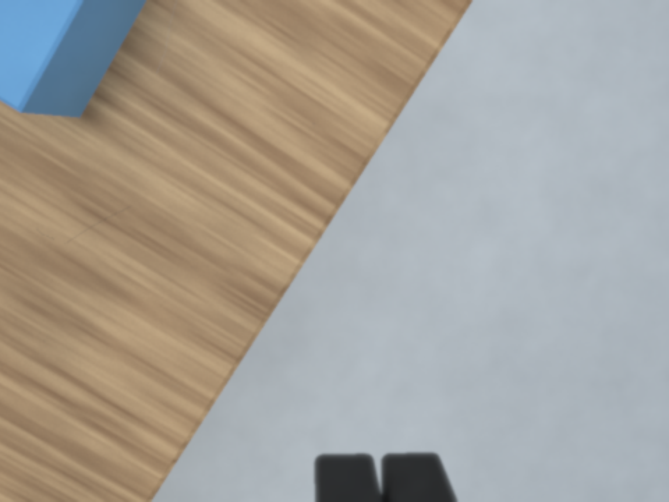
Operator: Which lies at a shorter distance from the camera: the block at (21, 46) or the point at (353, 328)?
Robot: The block at (21, 46)
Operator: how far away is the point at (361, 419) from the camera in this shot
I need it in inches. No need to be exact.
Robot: 40 inches
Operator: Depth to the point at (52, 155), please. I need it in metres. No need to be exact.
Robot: 0.26 metres
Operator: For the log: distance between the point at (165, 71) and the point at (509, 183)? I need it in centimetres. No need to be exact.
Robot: 77 centimetres
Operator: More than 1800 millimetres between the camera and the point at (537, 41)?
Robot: No
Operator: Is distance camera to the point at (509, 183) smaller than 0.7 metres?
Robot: No
